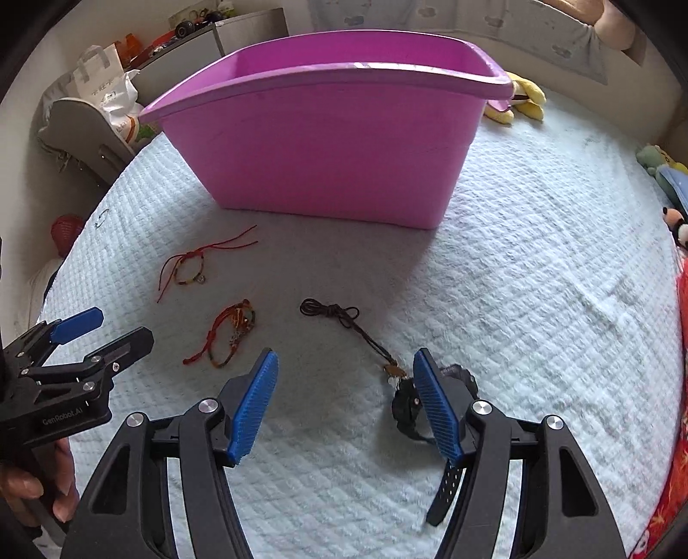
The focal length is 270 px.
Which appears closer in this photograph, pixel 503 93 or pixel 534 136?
pixel 503 93

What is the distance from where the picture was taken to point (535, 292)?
235mm

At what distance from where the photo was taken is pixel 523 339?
0.215 metres

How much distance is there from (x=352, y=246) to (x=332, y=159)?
9.9cm

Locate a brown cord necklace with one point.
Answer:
(339, 313)

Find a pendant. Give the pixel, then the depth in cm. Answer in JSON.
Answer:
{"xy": [232, 336], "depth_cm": 24.7}

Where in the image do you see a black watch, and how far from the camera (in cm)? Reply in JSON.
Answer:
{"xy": [406, 406], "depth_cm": 17.0}

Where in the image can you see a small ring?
[102, 217]

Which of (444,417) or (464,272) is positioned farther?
(464,272)

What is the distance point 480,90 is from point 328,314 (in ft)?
0.712

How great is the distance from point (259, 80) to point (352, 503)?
32.8 cm

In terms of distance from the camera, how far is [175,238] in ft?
1.060

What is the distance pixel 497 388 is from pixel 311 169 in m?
0.264

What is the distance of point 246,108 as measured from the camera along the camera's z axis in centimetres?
16.3

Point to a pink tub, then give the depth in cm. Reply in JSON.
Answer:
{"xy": [326, 150], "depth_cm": 20.2}

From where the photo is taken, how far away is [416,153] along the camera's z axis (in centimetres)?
18.5

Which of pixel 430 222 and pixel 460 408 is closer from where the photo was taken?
pixel 460 408

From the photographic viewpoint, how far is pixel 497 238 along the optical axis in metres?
0.270

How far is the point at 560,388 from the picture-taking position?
18.5 cm

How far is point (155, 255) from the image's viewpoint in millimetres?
314

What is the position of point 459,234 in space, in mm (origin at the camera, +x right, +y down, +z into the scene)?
(129, -67, 275)

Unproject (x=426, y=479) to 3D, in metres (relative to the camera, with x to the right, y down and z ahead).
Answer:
(0.066, 0.152, 0.170)
